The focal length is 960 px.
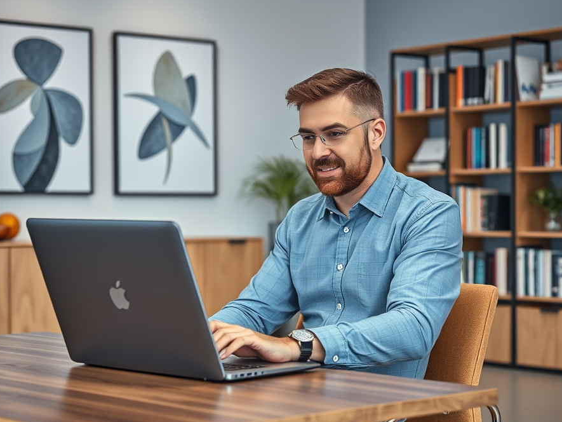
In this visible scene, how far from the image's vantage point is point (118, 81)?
6.08m

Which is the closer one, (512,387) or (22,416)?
(22,416)

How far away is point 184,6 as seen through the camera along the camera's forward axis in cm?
641

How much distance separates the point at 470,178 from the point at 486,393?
5057 millimetres

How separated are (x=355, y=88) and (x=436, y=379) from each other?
66 cm

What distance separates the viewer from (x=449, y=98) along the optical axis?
242 inches

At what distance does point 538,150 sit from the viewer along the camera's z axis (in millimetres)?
5860

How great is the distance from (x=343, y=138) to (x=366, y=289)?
33 centimetres

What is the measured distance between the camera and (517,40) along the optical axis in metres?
5.90

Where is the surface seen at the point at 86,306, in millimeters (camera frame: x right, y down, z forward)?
(-339, 165, 1663)

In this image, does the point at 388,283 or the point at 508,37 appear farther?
the point at 508,37

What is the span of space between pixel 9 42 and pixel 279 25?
200 cm

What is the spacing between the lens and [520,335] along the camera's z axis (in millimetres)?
5818

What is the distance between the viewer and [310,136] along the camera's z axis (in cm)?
211

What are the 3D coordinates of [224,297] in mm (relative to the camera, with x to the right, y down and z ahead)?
(-356, 546, 6032)

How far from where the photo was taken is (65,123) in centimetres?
585

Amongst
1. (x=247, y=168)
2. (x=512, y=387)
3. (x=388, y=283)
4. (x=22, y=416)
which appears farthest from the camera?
(x=247, y=168)

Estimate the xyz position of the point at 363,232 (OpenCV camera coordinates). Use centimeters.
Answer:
(18, 5, 210)

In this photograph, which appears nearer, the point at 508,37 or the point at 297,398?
the point at 297,398

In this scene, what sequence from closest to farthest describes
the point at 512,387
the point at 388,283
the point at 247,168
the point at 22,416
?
the point at 22,416 < the point at 388,283 < the point at 512,387 < the point at 247,168

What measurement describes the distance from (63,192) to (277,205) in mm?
1541

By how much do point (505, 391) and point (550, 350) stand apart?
2.44ft

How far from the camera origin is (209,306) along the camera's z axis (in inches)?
235
